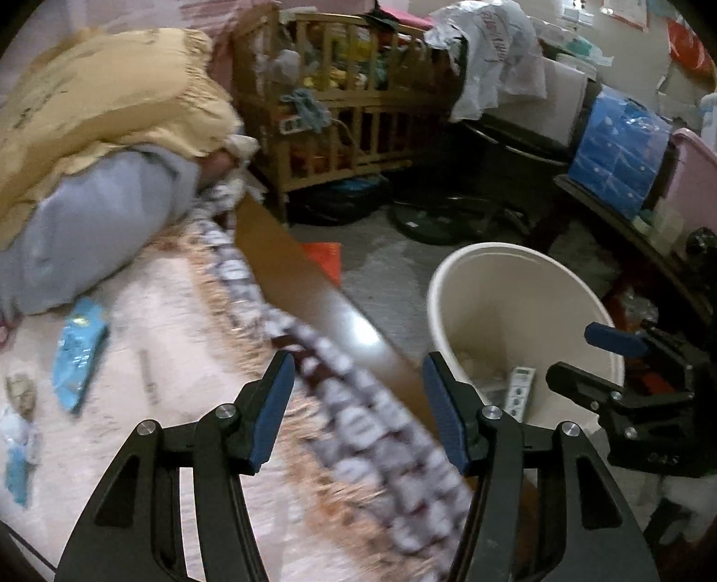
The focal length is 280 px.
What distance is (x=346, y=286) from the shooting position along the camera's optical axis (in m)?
0.907

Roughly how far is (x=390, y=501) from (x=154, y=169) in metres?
0.388

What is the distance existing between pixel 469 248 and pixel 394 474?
10.70 inches

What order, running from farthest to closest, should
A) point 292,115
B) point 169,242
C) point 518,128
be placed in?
point 518,128 → point 292,115 → point 169,242

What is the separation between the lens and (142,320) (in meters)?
0.226

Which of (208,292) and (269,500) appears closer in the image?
(269,500)

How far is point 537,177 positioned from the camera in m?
0.996

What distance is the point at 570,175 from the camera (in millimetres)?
663

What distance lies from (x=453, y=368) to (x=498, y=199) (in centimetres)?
121.2

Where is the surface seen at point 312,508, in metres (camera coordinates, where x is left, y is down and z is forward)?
(0.027, 0.131, 0.131)

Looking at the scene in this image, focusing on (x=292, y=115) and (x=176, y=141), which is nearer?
(x=176, y=141)

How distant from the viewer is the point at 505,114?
838 mm

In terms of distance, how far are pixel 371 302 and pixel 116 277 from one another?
0.703 metres

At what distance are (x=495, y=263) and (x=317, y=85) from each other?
781 mm

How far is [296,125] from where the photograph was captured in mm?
737

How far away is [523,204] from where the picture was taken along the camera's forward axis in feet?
3.777

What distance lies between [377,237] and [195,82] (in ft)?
2.958

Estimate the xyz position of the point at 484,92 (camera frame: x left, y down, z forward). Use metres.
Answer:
(-0.401, -0.631, 0.673)

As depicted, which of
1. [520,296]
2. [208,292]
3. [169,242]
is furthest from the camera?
[520,296]

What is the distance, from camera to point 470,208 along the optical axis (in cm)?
121.9

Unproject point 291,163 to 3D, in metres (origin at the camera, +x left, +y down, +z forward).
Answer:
(0.229, -0.433, 0.876)

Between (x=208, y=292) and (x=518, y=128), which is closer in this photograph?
(x=208, y=292)

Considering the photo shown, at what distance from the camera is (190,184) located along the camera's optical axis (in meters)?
0.277
